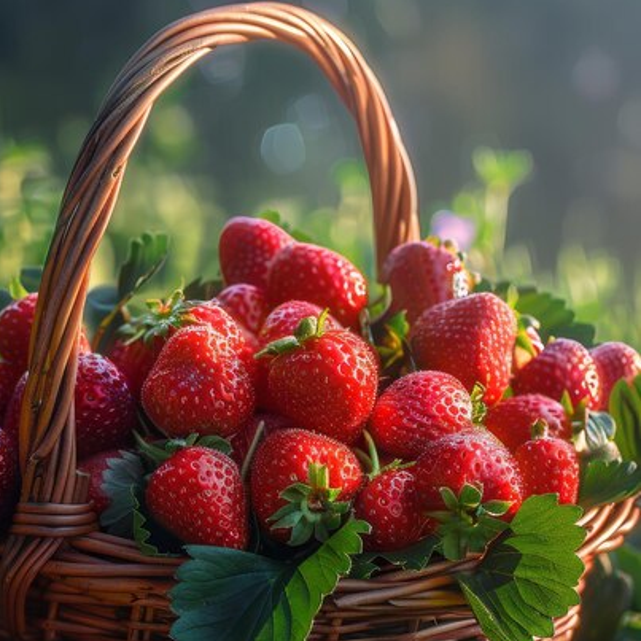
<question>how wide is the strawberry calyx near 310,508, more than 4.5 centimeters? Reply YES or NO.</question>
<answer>NO</answer>
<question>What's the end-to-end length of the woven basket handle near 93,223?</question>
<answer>approximately 21.7 centimeters</answer>
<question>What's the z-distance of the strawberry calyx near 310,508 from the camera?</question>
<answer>approximately 60.9 centimeters</answer>
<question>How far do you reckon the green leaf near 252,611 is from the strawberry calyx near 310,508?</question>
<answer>approximately 3.9 centimeters</answer>
